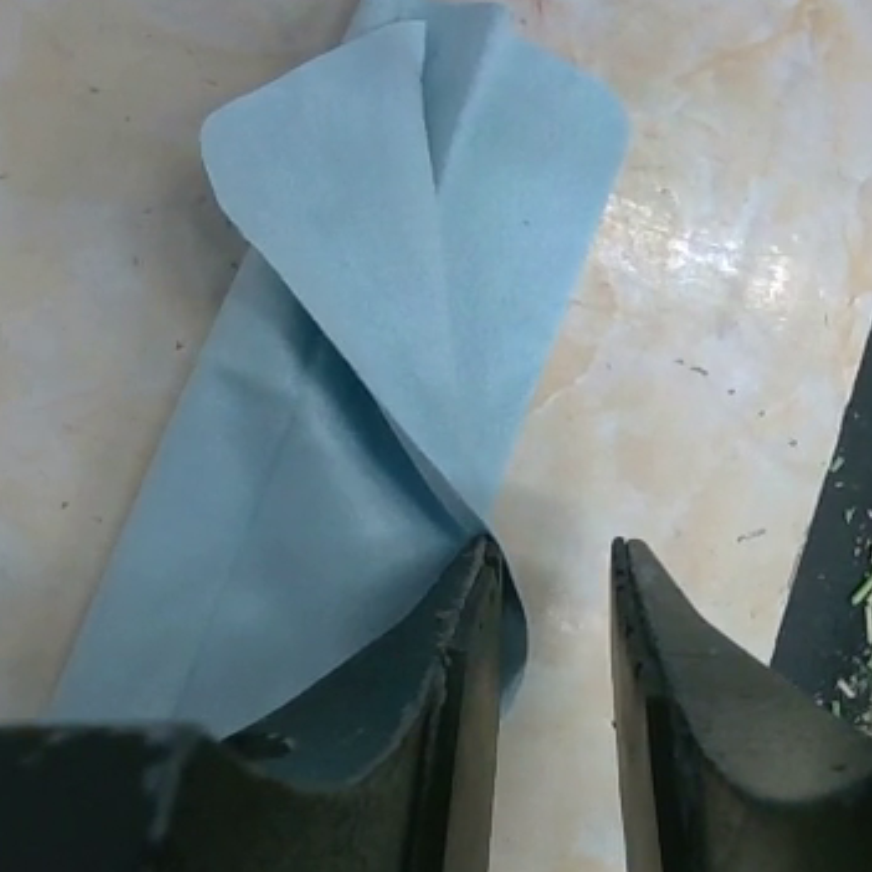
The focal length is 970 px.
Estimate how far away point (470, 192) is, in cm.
16.3
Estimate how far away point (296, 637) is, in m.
0.152
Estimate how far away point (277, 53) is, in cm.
15.5
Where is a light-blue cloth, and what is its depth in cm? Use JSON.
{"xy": [416, 185], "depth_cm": 15.1}
